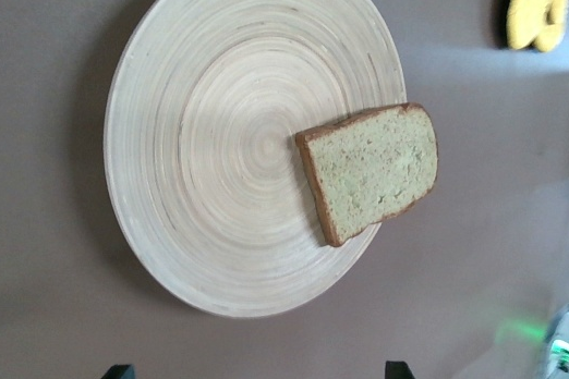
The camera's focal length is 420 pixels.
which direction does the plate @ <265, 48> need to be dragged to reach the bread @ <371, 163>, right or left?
right
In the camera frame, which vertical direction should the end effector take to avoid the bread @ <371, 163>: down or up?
down
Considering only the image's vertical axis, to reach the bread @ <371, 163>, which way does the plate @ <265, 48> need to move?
down
